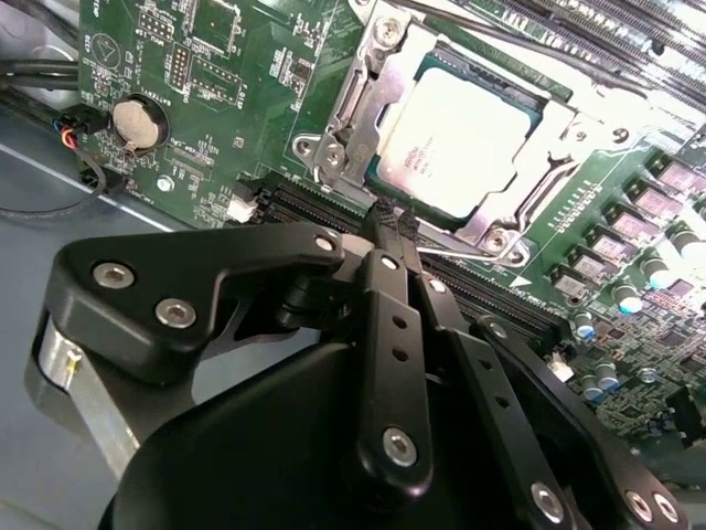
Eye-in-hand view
The range from the camera to the cpu cover seen at (342, 106) is 15.2 cm.
From the lens, pixel (407, 278) is about 11.6 cm away.
The camera depth at pixel (333, 500) is 6.0 cm.
Of the pair pixel (634, 246) and pixel (402, 455), the one farther out is pixel (634, 246).
As for pixel (253, 276) and pixel (135, 357), the farther away is pixel (253, 276).
From the lens, pixel (459, 515) is about 6.6 cm away.
